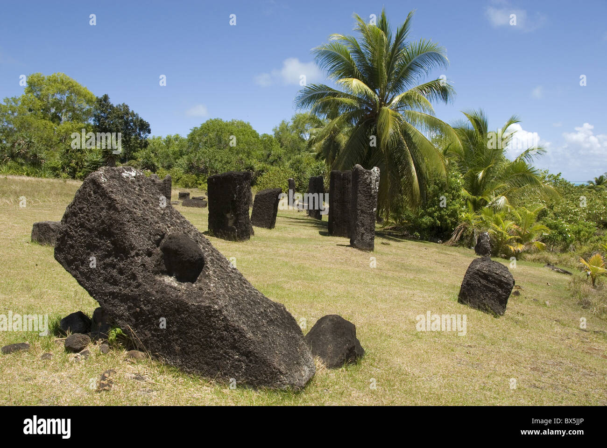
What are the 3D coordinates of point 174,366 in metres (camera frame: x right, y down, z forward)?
(-1.19, 1.32, 4.16)

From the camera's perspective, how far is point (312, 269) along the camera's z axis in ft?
32.9

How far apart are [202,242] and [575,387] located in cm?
476

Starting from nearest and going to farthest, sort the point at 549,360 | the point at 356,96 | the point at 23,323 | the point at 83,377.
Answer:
the point at 83,377 → the point at 23,323 → the point at 549,360 → the point at 356,96

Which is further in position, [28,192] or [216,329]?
[28,192]

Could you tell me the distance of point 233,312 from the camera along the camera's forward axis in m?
4.09

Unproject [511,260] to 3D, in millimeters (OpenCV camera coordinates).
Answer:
(6362, 1104, 13664)

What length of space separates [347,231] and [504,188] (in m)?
10.3

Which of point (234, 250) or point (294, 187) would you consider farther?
point (294, 187)

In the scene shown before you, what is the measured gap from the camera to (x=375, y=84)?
21.2 metres

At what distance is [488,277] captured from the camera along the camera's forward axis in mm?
8422

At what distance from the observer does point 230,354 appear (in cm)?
406

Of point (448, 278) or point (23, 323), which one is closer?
point (23, 323)

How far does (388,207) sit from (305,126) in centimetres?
4661

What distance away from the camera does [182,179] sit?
117 feet

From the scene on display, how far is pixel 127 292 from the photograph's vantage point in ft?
13.7

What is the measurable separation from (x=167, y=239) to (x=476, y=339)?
494cm

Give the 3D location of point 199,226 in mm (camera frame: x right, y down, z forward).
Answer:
(-3410, 69, 14633)

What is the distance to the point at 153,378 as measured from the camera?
13.1 ft

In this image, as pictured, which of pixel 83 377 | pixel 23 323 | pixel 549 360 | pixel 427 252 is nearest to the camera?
pixel 83 377

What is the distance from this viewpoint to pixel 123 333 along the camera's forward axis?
4355mm

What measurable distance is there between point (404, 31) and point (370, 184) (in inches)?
426

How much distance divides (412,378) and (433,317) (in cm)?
270
